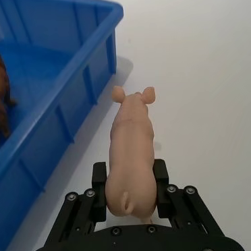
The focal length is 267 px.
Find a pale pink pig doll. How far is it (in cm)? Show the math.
Position in the image: (131, 141)
Edges: (129, 215), (134, 93)
Apparent size = sqrt((134 - 129)^2 + (215 - 93)^2) = 122 px
Physical size: about 7.8 cm
Depth = focal length * physical size / apparent size = 267 * 7.8 / 122 = 17.1 cm
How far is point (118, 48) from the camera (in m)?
0.323
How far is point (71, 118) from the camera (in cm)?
22.1
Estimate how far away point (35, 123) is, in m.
0.163
